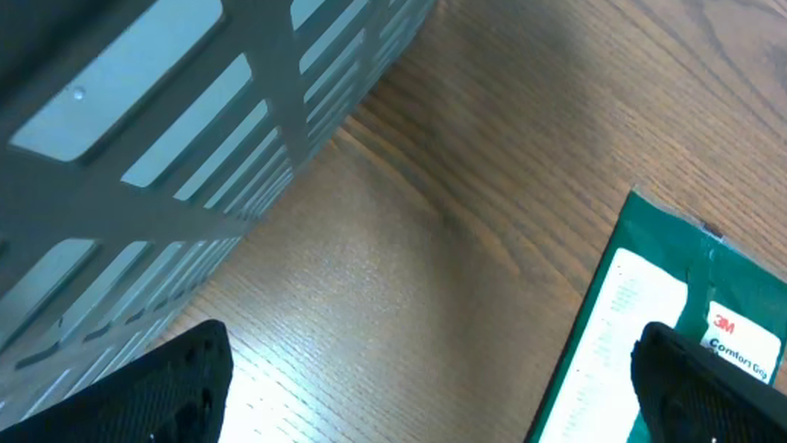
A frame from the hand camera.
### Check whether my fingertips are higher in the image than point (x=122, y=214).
no

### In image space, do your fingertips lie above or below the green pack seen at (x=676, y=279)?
below

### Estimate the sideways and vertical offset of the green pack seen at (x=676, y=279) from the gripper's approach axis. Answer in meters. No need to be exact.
0.16 to the right and 0.12 down

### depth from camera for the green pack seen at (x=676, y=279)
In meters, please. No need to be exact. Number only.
0.30

